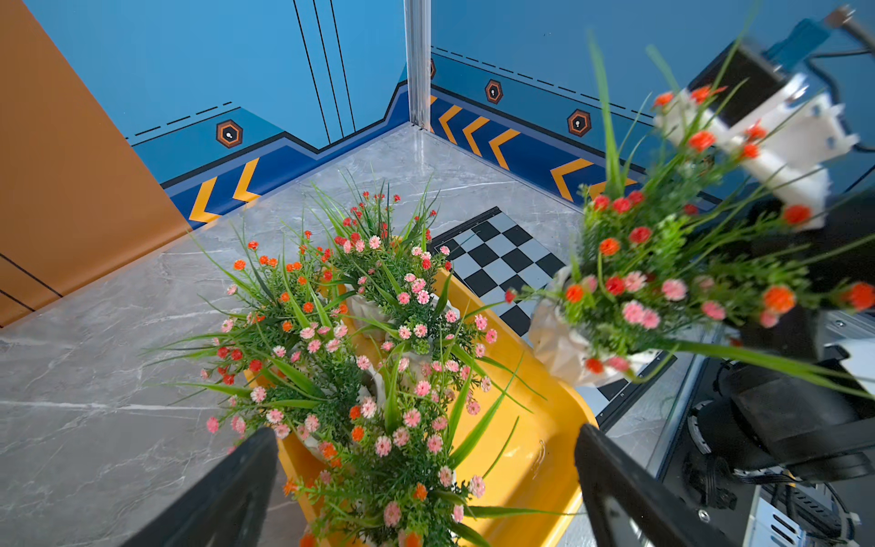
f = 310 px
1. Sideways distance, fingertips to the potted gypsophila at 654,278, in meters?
Roughly 0.125 m to the right for the potted gypsophila at 654,278.
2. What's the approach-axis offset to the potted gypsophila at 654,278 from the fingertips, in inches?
It's 3.4 in.
